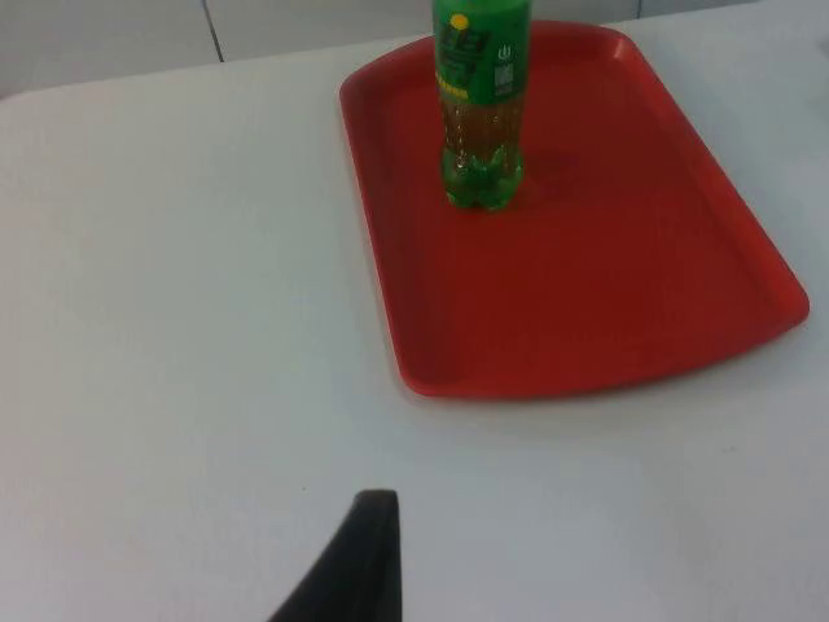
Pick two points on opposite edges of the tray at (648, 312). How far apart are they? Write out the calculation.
True span ≈ 25.7 cm
Edge pixels: (372, 245), (722, 170)
Span in pixels = √((722 - 372)² + (245 - 170)²) = 358 px
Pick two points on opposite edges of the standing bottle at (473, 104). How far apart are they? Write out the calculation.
True span ≈ 5.1 cm
Edge pixels: (443, 104), (522, 104)
Span in pixels = 522 - 443 = 79 px
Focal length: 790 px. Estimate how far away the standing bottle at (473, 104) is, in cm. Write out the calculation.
Depth = focal length × true span / span in pixels = 790 × 5.1 / 79 = 51.0 cm
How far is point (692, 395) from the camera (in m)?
0.466
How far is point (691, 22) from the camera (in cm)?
72.6
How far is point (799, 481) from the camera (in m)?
0.428
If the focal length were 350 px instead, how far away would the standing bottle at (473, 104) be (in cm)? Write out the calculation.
Depth = focal length × true span / span in pixels = 350 × 5.1 / 79 = 22.6 cm
